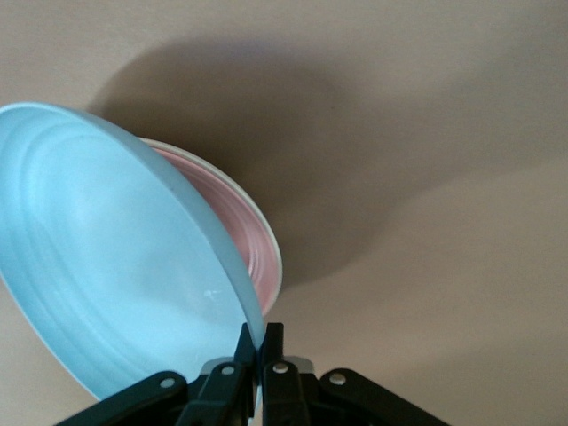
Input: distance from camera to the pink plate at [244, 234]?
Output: 207mm
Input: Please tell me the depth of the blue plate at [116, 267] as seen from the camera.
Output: 187mm
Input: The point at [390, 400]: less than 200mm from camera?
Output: yes
